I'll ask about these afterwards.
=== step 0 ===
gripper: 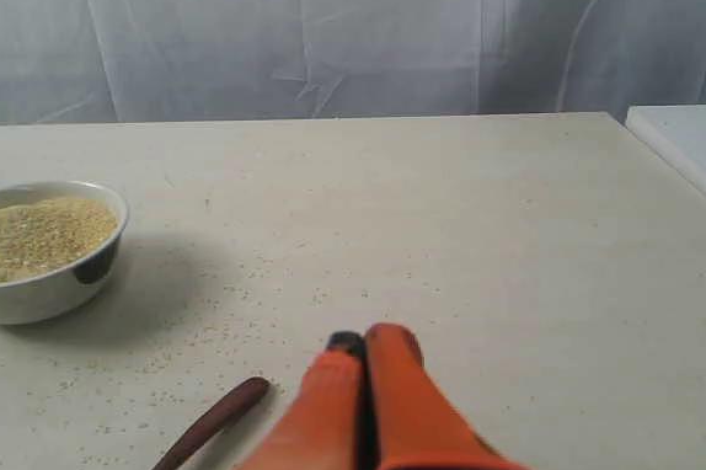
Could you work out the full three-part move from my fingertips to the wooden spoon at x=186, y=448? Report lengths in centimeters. Left 8.6 centimetres, down 14.0 centimetres and forward 14.2 centimetres
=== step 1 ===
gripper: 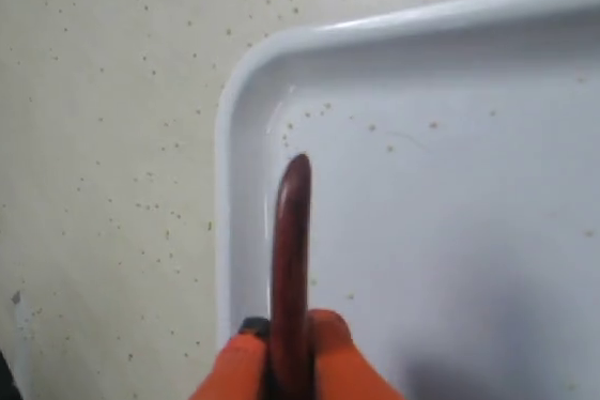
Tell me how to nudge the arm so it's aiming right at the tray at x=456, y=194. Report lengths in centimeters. Right 4.7 centimetres and up 2.7 centimetres
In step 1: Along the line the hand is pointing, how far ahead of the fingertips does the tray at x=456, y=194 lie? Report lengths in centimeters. 3.9 centimetres
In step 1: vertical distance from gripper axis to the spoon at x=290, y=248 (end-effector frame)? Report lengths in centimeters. Up 3.8 centimetres
